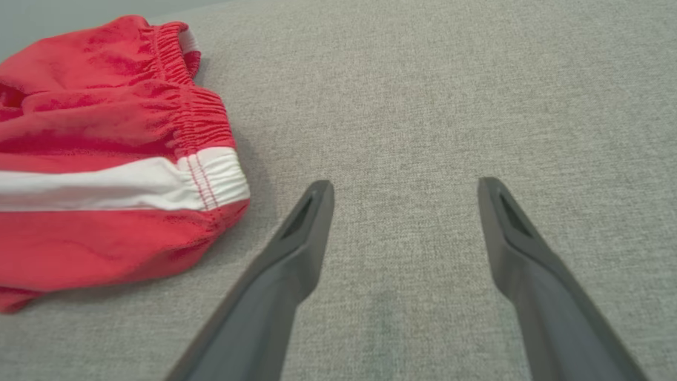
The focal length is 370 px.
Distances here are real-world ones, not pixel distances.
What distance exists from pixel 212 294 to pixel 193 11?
0.357 meters

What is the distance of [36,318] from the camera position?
185 millimetres

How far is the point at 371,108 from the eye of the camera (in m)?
0.204

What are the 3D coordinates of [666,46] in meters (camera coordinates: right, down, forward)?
(0.187, -0.082, 0.176)

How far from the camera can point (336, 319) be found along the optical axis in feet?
0.475

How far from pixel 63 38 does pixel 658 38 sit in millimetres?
407

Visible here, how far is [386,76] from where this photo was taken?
0.218 metres

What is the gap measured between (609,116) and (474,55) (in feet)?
0.280

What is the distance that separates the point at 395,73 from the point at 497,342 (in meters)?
0.157

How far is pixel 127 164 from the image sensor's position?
0.168m

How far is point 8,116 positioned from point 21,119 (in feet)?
0.271

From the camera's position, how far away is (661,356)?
106mm

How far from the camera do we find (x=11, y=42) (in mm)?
804

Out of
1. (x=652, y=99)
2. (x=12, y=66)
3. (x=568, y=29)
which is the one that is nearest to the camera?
(x=652, y=99)

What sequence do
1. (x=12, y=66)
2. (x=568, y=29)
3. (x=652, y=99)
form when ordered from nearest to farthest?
(x=652, y=99), (x=568, y=29), (x=12, y=66)

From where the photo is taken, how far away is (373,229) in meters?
0.160

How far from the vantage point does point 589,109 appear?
16.4cm

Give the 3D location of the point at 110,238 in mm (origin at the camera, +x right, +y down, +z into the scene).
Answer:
(-93, 19, 165)

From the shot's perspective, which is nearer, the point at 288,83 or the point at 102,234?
the point at 102,234

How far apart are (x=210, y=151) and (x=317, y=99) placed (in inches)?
3.25

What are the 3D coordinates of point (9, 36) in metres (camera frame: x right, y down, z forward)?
(-0.671, -0.315, 0.794)

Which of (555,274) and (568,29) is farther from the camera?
(568,29)

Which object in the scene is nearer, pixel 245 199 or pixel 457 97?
pixel 245 199
